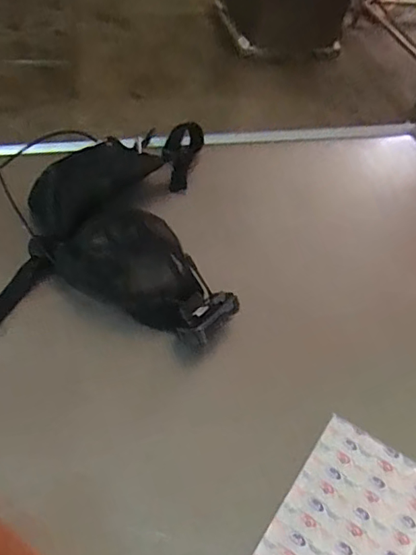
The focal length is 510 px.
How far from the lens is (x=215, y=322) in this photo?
760mm

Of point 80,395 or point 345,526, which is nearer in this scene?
point 345,526

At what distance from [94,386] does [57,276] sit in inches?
7.55

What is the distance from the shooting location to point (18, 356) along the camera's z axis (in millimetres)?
704

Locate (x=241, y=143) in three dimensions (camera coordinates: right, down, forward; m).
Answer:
(0.063, -0.278, 1.150)

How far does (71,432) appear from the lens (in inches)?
25.32

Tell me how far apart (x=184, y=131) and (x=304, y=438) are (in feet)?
2.323

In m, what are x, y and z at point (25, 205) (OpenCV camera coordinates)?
(-0.326, -0.125, 0.890)

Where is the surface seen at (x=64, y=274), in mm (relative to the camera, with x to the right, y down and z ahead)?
(-226, -3, 782)

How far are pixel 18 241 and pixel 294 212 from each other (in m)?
0.530

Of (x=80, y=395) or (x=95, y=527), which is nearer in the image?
(x=95, y=527)

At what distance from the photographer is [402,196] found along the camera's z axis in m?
1.116

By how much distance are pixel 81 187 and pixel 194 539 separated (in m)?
0.617

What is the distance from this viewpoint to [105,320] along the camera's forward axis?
765 millimetres

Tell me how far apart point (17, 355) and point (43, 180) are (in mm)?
349

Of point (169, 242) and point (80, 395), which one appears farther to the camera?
point (169, 242)

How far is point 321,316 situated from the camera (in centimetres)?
89.3

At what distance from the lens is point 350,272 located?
0.962 metres

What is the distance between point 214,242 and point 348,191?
0.302m

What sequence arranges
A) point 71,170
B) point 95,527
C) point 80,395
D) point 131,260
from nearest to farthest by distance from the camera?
point 95,527 → point 80,395 → point 131,260 → point 71,170

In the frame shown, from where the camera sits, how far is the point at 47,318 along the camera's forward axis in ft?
2.457

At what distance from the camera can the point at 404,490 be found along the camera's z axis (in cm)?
65.7

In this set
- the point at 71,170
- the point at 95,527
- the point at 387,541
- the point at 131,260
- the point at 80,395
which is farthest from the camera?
the point at 71,170
